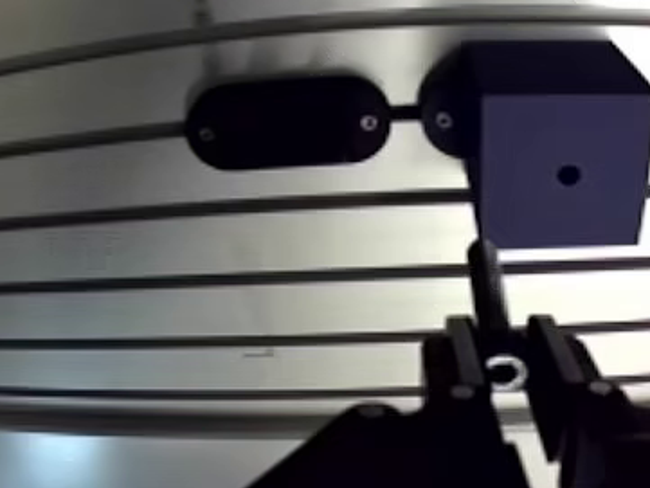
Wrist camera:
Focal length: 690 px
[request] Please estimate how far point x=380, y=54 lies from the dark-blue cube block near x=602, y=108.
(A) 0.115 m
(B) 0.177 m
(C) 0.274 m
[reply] A
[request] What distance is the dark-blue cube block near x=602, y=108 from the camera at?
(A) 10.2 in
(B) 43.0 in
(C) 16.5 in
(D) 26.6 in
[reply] A
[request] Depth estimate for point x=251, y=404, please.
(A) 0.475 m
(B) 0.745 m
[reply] A
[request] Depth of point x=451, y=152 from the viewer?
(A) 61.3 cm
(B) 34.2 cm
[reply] B
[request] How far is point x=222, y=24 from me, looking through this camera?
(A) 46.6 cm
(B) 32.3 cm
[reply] B
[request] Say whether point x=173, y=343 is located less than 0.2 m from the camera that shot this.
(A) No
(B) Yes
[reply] A
